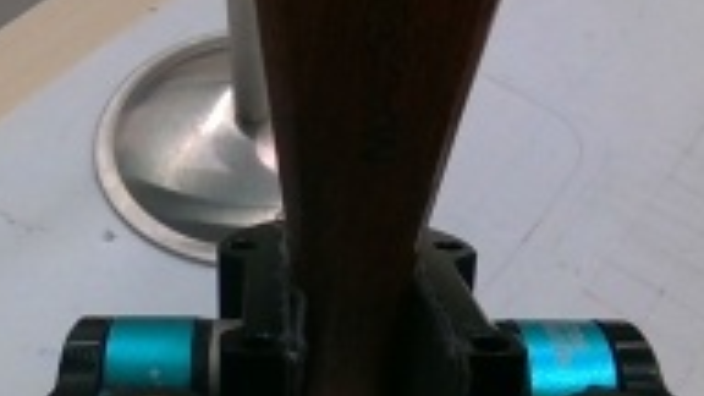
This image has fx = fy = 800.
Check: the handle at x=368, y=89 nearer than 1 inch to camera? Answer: no
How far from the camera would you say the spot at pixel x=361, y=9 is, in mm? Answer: I'd estimate 68 millimeters.
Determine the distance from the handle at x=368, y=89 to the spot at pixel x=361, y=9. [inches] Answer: It comes to 0.3 inches.
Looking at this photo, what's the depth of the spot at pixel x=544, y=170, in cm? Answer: The depth is 37.6 centimeters.
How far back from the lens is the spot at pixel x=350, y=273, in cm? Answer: It's roughly 9.0 centimeters from the lens.
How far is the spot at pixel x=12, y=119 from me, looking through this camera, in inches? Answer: Roughly 14.8 inches.
